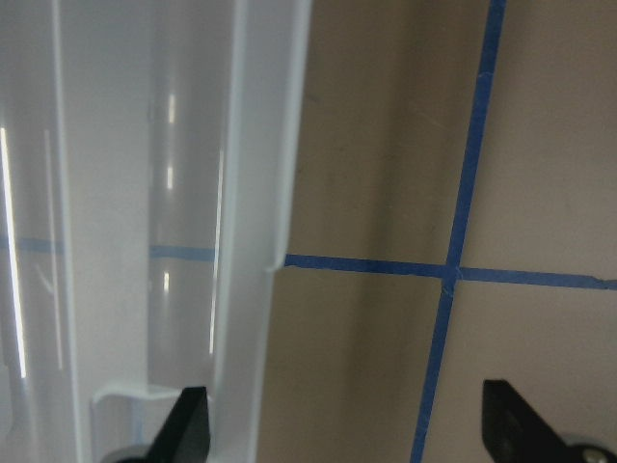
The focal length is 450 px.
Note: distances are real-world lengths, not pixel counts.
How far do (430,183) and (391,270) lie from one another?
0.069 meters

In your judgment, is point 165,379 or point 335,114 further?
point 165,379

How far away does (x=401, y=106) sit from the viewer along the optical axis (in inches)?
11.43

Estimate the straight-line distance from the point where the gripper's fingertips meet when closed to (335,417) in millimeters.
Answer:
228

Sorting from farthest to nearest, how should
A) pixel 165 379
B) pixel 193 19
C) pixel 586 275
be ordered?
1. pixel 165 379
2. pixel 586 275
3. pixel 193 19

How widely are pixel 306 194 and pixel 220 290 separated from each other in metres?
0.098

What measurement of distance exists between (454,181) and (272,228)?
0.130 meters

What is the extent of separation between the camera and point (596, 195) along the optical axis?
1.003 feet

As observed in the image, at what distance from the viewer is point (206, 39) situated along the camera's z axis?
0.916 feet

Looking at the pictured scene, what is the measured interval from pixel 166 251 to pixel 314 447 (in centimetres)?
20.7

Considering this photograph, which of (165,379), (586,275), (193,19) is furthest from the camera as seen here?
(165,379)

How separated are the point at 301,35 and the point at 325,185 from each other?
0.318 ft

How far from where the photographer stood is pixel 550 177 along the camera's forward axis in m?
0.303

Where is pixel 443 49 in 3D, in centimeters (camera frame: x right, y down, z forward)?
(8.1, -11.2, 27.9)

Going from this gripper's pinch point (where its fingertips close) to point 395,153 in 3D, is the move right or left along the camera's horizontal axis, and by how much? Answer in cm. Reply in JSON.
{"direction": "right", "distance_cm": 4.4}

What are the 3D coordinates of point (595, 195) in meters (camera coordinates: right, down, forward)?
(0.193, -0.023, 0.306)

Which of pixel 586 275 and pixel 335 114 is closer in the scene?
pixel 335 114

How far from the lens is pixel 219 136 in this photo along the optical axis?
298 mm

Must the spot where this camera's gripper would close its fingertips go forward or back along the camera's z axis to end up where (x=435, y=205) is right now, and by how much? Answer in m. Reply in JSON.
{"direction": "forward", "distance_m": 0.151}

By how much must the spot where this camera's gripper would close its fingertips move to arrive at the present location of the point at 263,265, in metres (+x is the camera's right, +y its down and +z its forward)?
(-0.048, -0.033, 0.166)

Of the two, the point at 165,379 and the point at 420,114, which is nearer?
the point at 420,114

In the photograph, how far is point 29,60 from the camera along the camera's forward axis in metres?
0.276

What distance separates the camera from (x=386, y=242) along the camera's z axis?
31.9 centimetres

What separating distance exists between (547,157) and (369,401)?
22.7 centimetres

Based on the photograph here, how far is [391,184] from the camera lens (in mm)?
306

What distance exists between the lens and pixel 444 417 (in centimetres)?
36.4

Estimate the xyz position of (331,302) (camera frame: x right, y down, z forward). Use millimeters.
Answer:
(13, 55, 334)
